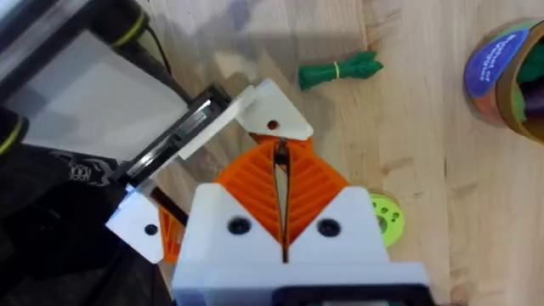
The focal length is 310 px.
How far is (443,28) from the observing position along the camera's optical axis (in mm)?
379

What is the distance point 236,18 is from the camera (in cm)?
36.9

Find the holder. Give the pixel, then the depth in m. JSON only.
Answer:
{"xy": [189, 127], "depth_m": 0.212}

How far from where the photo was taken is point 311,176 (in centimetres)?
17.4

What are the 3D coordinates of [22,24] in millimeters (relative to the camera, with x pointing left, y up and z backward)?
(77, 38, -95)

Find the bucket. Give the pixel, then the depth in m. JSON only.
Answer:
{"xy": [509, 72], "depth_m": 0.309}

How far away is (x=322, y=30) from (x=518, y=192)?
0.366 m

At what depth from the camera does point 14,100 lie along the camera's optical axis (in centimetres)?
11.7

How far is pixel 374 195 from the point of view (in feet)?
1.415

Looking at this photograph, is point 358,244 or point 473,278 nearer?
point 358,244

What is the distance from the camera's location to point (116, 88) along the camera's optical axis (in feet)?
0.489

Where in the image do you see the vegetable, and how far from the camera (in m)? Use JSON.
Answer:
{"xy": [340, 69], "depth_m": 0.368}

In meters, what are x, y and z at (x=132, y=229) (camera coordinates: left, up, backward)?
(0.111, -0.063, -0.241)

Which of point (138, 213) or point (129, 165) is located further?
point (138, 213)

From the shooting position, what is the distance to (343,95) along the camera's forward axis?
0.400 m

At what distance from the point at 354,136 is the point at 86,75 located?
341 mm

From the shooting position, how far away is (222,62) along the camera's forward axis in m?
0.383

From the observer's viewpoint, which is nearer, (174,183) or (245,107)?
(245,107)

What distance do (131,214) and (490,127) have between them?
44.5 cm

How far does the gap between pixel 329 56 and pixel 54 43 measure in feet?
1.069
